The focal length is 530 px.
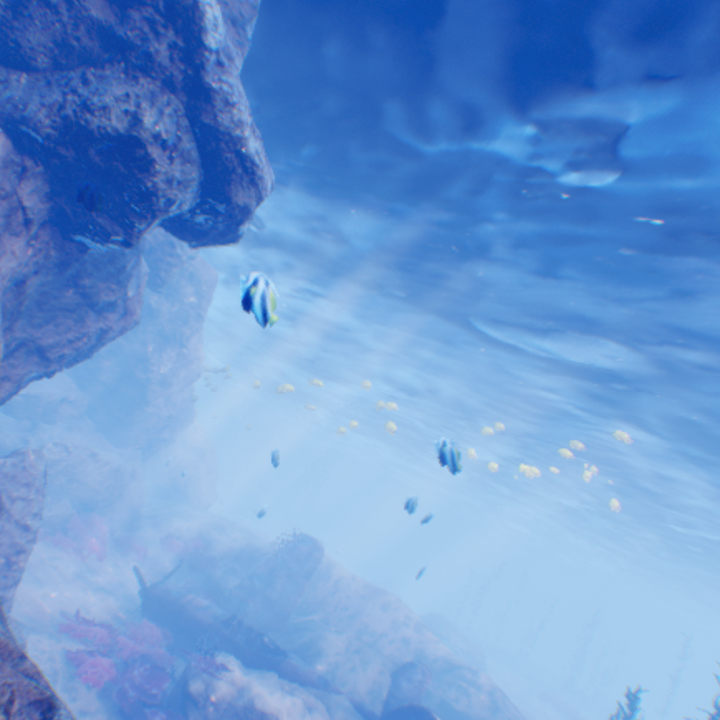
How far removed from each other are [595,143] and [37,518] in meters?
13.7

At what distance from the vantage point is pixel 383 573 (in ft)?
237

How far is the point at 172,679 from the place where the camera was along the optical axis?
45.2 feet

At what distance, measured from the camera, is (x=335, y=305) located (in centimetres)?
2168

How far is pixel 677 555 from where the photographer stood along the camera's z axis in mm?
36636

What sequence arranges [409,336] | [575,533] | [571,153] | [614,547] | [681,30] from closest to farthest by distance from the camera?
1. [681,30]
2. [571,153]
3. [409,336]
4. [614,547]
5. [575,533]

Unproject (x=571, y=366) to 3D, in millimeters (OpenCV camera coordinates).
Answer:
(6542, 346, 17504)

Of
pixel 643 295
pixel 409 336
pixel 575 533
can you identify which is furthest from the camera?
pixel 575 533

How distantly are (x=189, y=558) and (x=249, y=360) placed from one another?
20399 millimetres

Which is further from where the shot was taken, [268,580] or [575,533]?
[575,533]

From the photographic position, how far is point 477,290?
1568cm

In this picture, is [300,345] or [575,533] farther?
[575,533]

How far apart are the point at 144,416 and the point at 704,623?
7458 cm

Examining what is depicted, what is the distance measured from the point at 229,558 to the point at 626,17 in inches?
925

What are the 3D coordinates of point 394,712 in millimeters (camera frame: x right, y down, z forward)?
(906, 9235, 12954)

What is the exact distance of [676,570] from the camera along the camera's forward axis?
42035mm

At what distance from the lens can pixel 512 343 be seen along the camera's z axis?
17.8 metres

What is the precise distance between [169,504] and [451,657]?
63.3 feet

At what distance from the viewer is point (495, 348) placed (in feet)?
61.5

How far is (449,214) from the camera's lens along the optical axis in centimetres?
1303

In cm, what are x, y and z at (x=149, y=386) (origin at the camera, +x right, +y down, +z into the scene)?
(-945, 125, 2287)

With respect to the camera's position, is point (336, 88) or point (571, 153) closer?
point (571, 153)

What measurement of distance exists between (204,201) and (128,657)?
39.5 ft
